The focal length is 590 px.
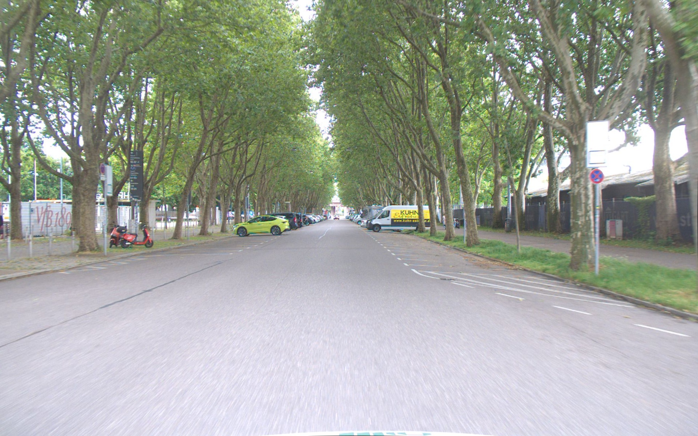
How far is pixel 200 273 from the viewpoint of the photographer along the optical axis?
1648cm

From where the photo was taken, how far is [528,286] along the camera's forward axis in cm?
1469

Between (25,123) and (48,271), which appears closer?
(48,271)

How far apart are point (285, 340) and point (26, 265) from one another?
17.6 metres

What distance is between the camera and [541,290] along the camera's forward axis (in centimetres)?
1367

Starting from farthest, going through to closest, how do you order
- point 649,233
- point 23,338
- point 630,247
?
point 649,233 > point 630,247 > point 23,338

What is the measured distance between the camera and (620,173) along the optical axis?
1996 inches

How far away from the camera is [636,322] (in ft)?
30.6

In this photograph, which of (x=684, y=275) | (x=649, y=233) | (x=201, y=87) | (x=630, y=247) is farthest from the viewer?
(x=201, y=87)

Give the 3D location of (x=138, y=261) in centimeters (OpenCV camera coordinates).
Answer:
(-834, 171, 2268)

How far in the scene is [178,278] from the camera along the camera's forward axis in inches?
598

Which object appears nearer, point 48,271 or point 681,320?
point 681,320

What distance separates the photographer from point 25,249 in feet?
93.9

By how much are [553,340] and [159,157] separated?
49.4 meters

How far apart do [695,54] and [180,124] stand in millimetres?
51736

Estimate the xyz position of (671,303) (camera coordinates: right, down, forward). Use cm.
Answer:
(596, 159, 1102)

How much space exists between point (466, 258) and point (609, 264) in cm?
821

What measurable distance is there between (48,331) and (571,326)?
24.7ft

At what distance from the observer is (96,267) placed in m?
20.2

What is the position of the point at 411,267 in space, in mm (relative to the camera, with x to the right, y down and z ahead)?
(1859, 1646, 19161)

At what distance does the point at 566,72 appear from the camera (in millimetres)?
17207

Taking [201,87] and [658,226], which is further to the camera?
[201,87]

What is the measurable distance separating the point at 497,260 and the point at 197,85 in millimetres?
18798
